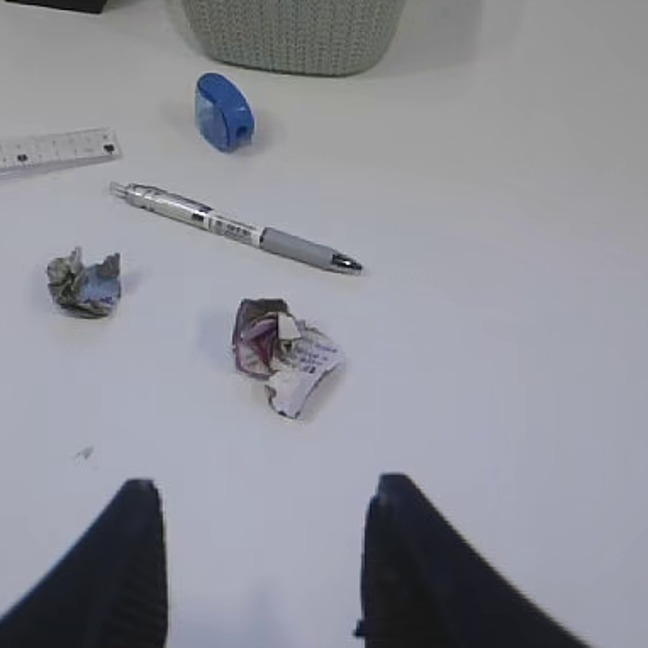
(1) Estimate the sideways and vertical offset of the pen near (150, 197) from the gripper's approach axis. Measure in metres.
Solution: 0.054 to the left, then 0.052 down
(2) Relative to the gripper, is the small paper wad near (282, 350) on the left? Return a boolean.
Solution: False
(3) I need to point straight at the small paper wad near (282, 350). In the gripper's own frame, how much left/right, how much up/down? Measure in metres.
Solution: 0.015 to the right, then 0.098 down
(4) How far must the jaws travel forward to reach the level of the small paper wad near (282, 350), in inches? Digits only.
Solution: 9.8
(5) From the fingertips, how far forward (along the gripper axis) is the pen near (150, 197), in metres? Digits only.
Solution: 0.349
